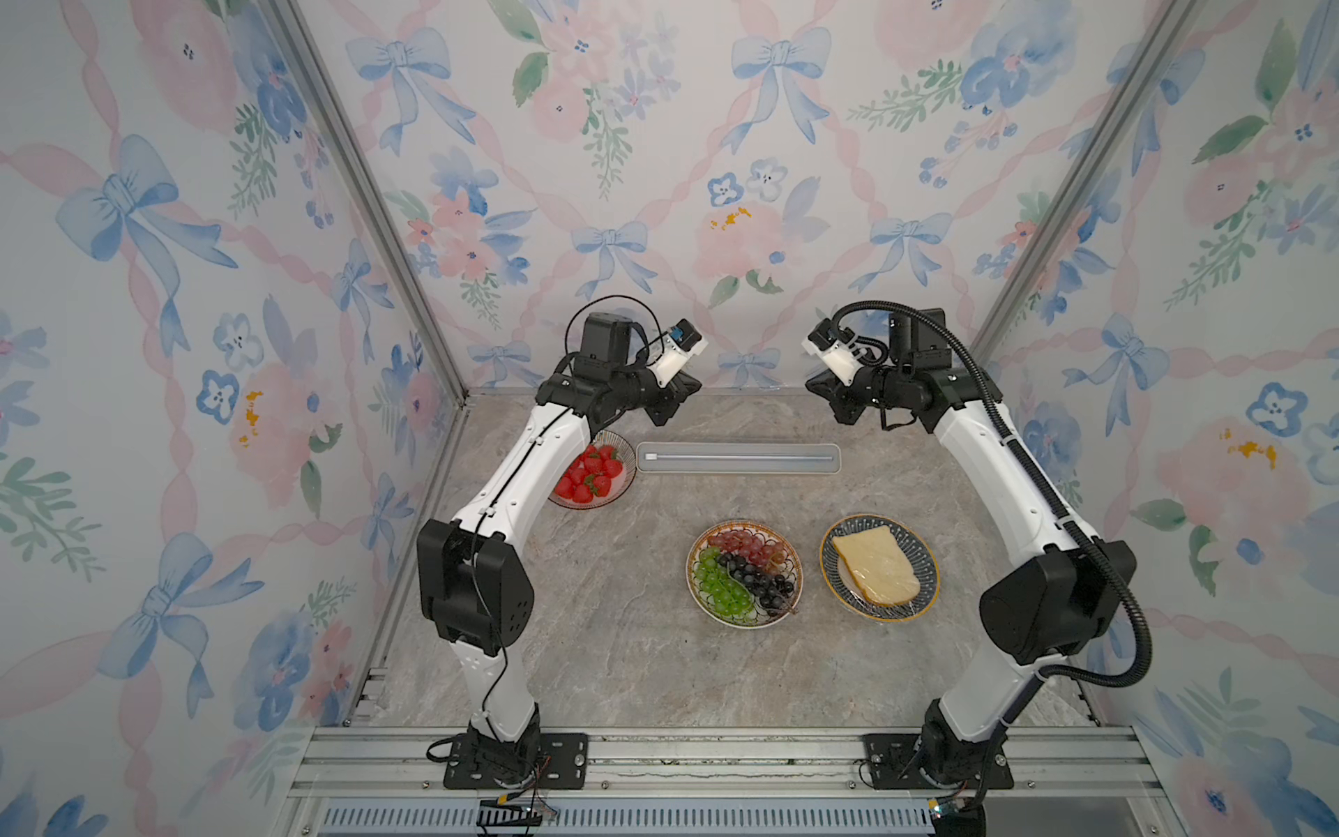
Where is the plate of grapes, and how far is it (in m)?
(740, 575), 0.896 m
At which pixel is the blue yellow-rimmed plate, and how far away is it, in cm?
(876, 564), 91.7 cm
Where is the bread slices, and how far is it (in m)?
(885, 573), 0.903 m
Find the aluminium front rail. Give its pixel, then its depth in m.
(739, 785), 0.748 m
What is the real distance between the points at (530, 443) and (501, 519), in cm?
9.5
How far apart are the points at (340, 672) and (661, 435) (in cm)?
70.9
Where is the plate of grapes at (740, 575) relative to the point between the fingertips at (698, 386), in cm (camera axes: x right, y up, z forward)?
7.5, -31.7, 7.1
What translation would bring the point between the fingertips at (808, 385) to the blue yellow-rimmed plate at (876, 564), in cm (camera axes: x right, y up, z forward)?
14.1, -30.6, 8.4
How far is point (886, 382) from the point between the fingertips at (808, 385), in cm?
16.0
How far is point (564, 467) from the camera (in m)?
0.586
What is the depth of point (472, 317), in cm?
111.8
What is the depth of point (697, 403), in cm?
122.0
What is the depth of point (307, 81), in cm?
74.6
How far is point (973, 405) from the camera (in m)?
0.566
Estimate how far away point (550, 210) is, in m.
0.943
